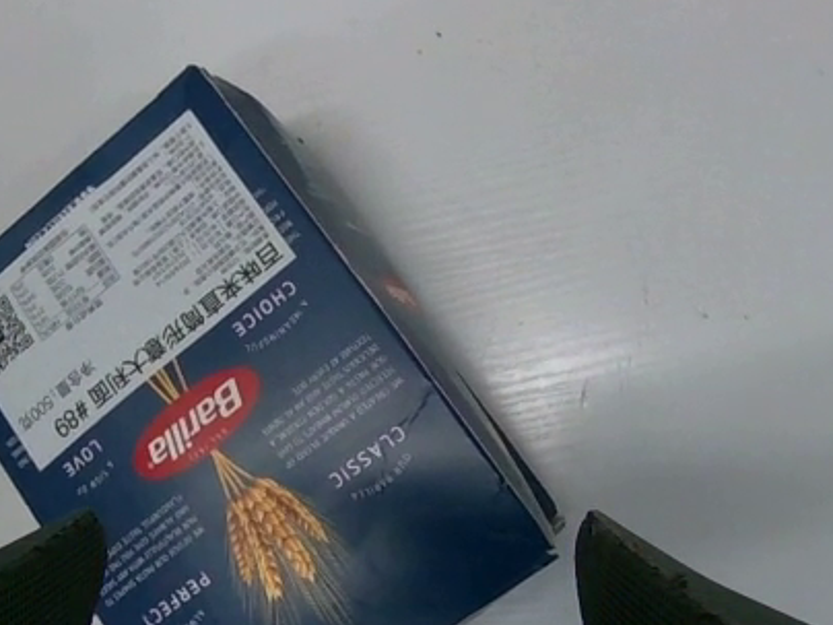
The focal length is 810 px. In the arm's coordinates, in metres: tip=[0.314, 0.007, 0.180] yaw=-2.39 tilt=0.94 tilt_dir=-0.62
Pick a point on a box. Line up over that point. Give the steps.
Box: at (234, 425)
Going straight down, the gripper lands at: (428, 498)
Offset right in the picture ≈ -0.061 m
Offset up in the picture ≈ 0.021 m
Picture right, in the arm's axes = (cos(yaw), sin(yaw)) = (cos(-2.39), sin(-2.39)) = (-0.731, -0.683)
Picture up, in the arm's axes = (-sin(yaw), cos(yaw)) = (0.683, -0.731)
Move = offset right × picture right + offset up × picture up = -0.061 × (-0.731, -0.683) + 0.021 × (0.683, -0.731) = (0.059, 0.026) m
New position = tip + move = (0.314, 0.007) + (0.059, 0.026) = (0.373, 0.033) m
Length of the move = √(0.059² + 0.026²) = 0.064 m
Lined up before moving (within 0.02 m)? 0.064 ≥ 0.02, so no
